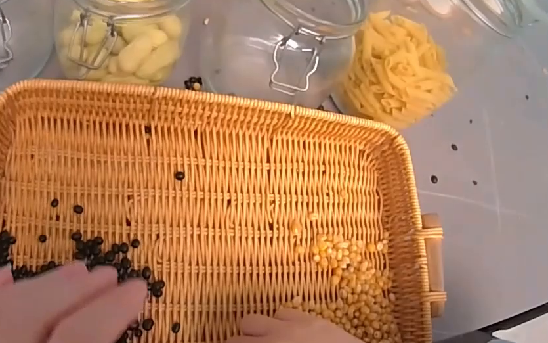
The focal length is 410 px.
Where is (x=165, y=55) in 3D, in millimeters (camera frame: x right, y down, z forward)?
(-81, -90, 293)

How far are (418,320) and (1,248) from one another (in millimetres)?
334

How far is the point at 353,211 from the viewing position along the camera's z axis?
366 millimetres

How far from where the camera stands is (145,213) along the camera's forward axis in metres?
0.290

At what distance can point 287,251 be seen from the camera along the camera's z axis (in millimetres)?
326

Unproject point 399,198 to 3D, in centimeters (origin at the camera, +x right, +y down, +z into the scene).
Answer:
(11.7, 2.4, 36.4)

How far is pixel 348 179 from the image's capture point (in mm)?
377

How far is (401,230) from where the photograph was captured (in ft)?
1.167

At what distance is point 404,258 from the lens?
1.131ft

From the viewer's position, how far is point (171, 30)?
308 mm

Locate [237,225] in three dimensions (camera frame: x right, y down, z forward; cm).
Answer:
(-2.9, 4.2, 31.7)

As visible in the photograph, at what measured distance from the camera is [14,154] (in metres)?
0.263

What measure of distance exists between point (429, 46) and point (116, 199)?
12.69 inches

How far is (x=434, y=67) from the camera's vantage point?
36.1cm
